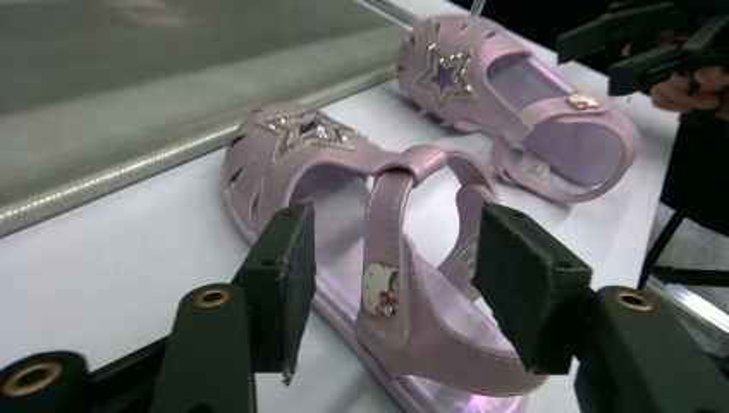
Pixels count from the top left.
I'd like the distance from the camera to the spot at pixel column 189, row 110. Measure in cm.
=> 22.1 cm from the camera.
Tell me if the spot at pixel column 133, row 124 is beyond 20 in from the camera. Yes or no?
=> no
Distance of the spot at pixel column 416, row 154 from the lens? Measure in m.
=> About 0.117 m.
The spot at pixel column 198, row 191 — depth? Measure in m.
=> Roughly 0.185 m from the viewpoint.
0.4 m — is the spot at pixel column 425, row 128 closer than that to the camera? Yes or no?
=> yes
